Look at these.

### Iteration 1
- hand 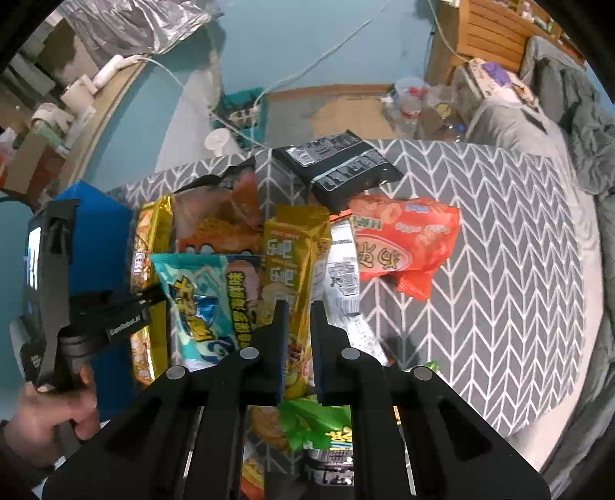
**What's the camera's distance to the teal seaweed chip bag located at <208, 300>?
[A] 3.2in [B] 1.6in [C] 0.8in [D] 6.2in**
D

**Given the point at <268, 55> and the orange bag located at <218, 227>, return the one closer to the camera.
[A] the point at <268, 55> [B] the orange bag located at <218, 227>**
B

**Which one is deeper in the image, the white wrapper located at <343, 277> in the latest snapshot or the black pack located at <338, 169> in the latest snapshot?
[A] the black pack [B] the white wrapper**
A


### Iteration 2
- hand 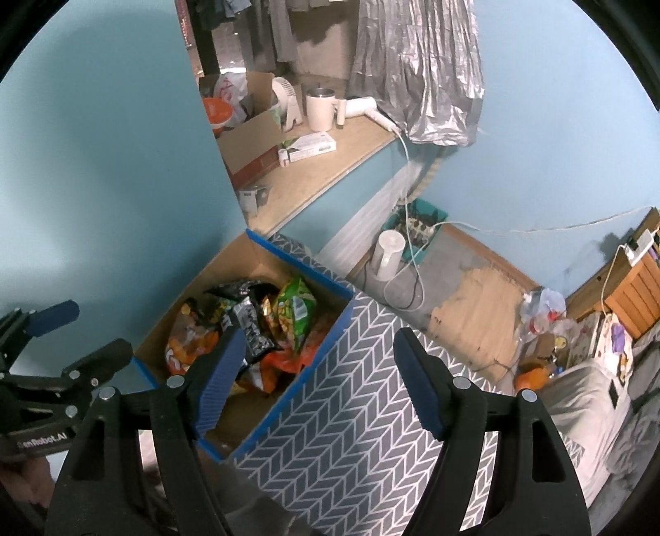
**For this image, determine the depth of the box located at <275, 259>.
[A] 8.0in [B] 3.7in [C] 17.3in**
C

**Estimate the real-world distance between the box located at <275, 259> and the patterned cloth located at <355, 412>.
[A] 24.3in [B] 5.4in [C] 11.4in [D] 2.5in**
C

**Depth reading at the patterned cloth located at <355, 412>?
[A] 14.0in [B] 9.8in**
A

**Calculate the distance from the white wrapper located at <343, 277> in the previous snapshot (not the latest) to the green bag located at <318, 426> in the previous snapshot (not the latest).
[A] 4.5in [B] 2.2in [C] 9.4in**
A

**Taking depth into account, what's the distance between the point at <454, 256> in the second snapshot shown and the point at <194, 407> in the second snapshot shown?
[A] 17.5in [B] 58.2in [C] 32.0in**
B

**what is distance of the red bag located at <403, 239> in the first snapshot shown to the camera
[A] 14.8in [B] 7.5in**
B

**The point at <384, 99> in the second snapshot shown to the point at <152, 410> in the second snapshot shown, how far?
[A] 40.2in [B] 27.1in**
A

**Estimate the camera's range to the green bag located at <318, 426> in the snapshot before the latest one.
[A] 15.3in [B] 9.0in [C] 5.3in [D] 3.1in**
C

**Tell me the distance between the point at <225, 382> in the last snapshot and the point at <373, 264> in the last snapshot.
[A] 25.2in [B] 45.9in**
B

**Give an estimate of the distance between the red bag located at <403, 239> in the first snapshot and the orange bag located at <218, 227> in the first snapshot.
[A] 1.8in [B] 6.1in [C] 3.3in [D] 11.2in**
B

